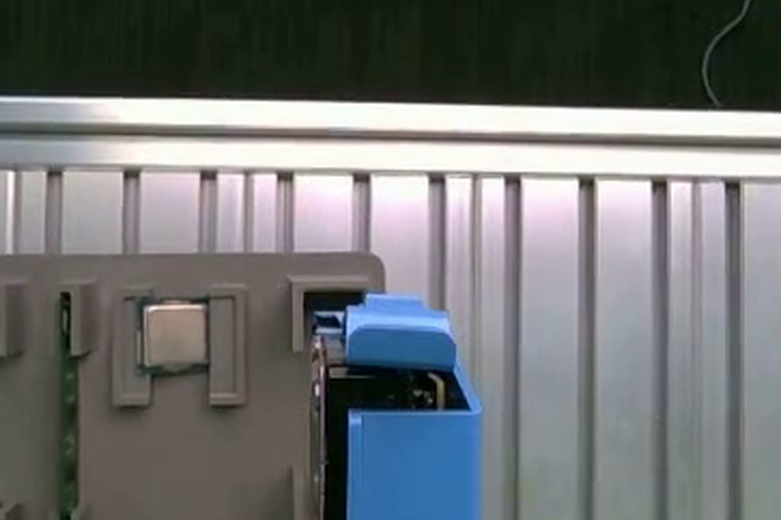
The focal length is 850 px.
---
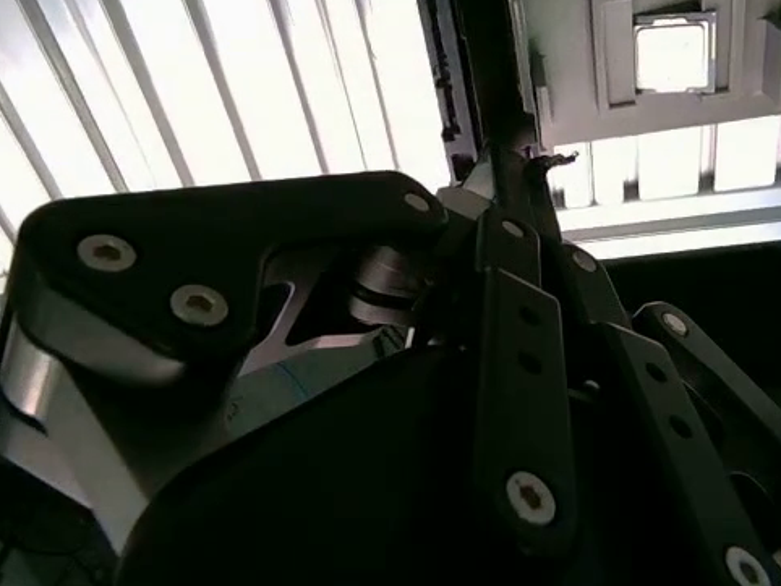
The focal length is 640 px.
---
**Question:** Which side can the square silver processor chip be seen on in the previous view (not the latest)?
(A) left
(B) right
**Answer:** (A) left

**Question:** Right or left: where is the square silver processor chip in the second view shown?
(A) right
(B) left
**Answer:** (A) right

